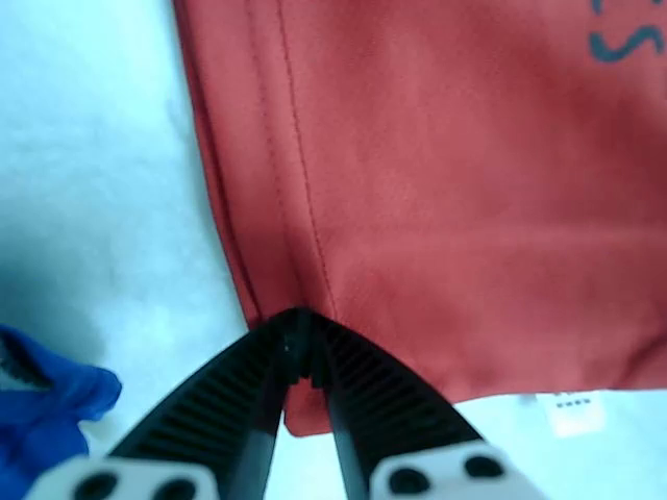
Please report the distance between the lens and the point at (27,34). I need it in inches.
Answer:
It's 3.9 inches away.
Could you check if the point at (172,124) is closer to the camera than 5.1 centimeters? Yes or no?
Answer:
No.
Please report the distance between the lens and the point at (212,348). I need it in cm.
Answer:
About 12.8 centimeters from the camera.
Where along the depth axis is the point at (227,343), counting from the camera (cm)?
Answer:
It's roughly 12.7 centimeters from the lens.
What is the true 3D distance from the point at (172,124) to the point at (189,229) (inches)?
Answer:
I get 1.0 inches.
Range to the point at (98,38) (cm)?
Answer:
Roughly 10.0 centimeters from the viewpoint.
